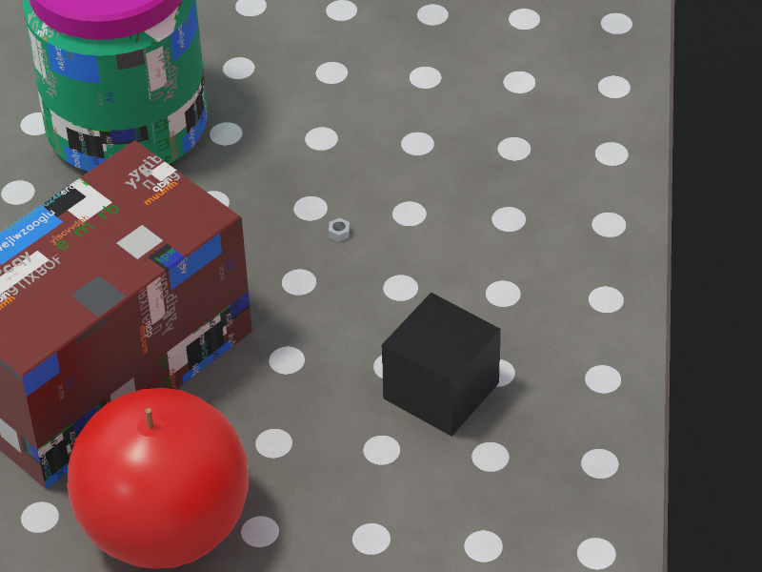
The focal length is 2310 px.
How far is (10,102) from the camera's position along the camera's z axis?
3.827ft

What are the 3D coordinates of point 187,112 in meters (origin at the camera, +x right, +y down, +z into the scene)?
(-0.093, -0.083, 1.116)

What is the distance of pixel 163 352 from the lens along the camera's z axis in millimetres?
1015

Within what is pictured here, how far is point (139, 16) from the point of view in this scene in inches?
41.60

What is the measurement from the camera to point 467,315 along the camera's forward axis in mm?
1017

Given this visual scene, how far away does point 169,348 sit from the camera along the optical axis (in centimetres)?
101.7

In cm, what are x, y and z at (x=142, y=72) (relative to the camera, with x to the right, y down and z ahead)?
(-11.1, -9.9, 107.7)

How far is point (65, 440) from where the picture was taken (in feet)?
3.26

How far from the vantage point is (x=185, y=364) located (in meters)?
1.03

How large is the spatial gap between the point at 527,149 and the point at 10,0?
0.955ft

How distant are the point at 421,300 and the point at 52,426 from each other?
190 millimetres

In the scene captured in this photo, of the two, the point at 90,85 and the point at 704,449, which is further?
the point at 704,449

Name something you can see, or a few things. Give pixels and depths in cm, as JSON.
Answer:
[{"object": "cube", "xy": [441, 363], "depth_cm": 99.9}, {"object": "box", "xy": [111, 300], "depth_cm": 97.2}]

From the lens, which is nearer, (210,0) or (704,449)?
(210,0)

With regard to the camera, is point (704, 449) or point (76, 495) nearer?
point (76, 495)

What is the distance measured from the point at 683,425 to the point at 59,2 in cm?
120.1

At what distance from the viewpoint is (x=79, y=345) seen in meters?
0.96

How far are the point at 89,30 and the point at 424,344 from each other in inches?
8.44
